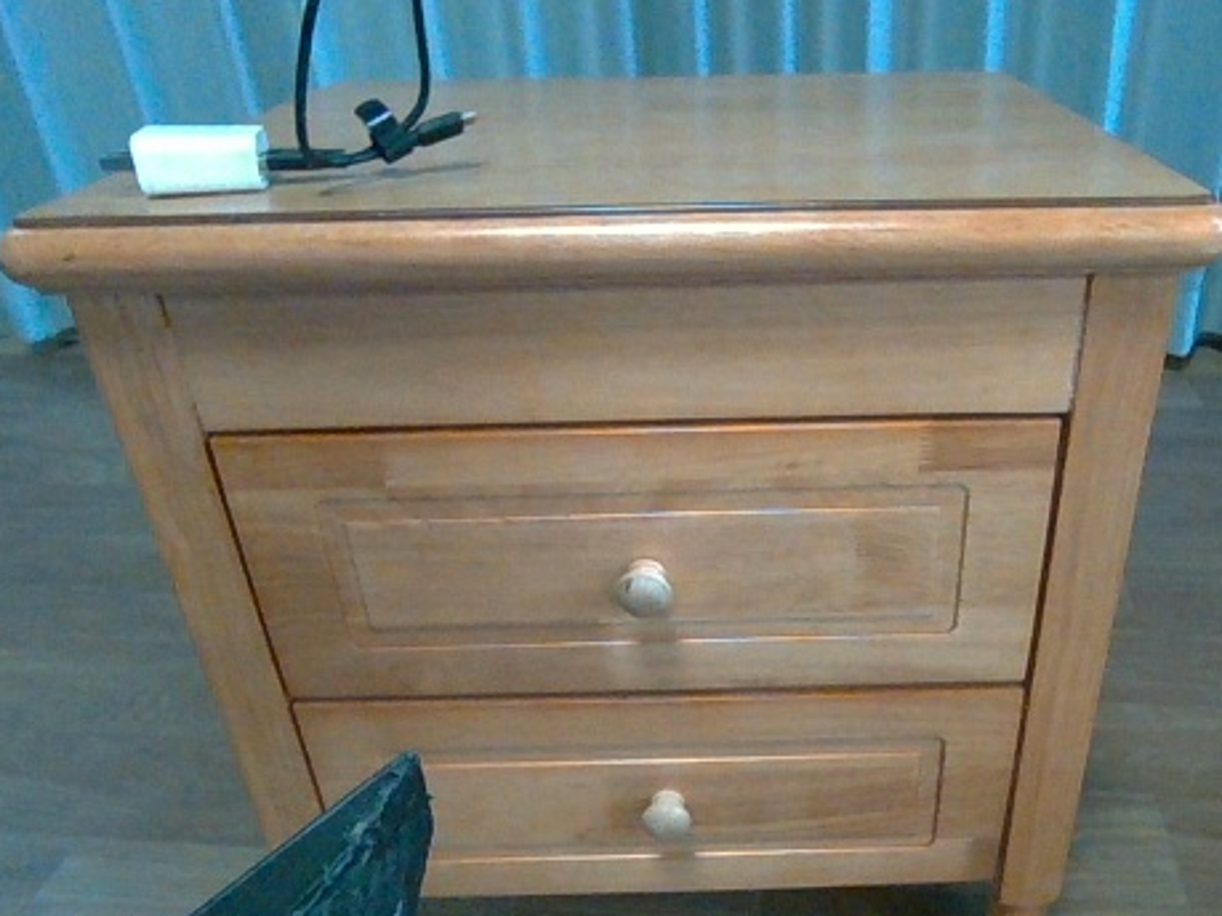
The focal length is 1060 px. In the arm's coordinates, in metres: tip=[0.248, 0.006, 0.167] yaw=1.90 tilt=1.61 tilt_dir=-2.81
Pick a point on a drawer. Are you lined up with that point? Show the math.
Drawer: at (786, 557)
Spot straight below the gripper: below the picture
Gap right in the picture ~ -0.004 m
Gap up in the picture ~ 0.348 m
Picture right, in the arm's axes = (cos(yaw), sin(yaw)) = (cos(1.90), sin(1.90)) = (-0.323, 0.946)
Picture up, in the arm's axes = (-sin(yaw), cos(yaw)) = (-0.946, -0.323)
Move = gap right * picture right + gap up * picture up = -0.004 * (-0.323, 0.946) + 0.348 * (-0.946, -0.323) = (-0.328, -0.116) m
New position = tip + move = (0.248, 0.006) + (-0.328, -0.116) = (-0.080, -0.110) m
Distance to move = sqrt((-0.328)**2 + (-0.116)**2) = 0.348 m
Lined up (within 0.02 m)? 0.348 >= 0.02, so no
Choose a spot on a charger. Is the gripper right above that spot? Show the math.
Charger: at (195, 161)
Spot straight below the gripper: below the picture
Gap right in the picture ~ -0.233 m
Gap up in the picture ~ 0.355 m
Picture right, in the arm's axes = (cos(yaw), sin(yaw)) = (cos(1.90), sin(1.90)) = (-0.323, 0.946)
Picture up, in the arm's axes = (-sin(yaw), cos(yaw)) = (-0.946, -0.323)
Move = gap right * picture right + gap up * picture up = -0.233 * (-0.323, 0.946) + 0.355 * (-0.946, -0.323) = (-0.261, -0.335) m
New position = tip + move = (0.248, 0.006) + (-0.261, -0.335) = (-0.013, -0.329) m
Distance to move = sqrt((-0.261)**2 + (-0.335)**2) = 0.425 m
Lined up (within 0.02 m)? 0.425 >= 0.02, so no
